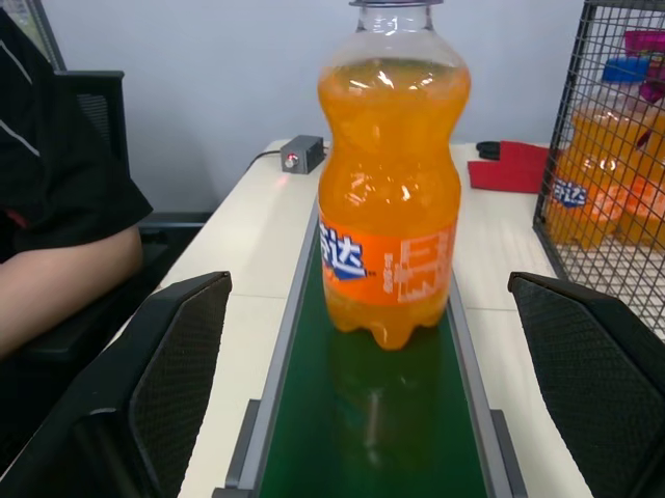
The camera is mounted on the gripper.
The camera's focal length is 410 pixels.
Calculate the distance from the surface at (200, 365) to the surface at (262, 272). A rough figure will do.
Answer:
31 cm.
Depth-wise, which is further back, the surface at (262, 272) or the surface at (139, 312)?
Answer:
The surface at (262, 272).
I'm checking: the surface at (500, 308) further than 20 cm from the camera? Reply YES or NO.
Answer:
YES.
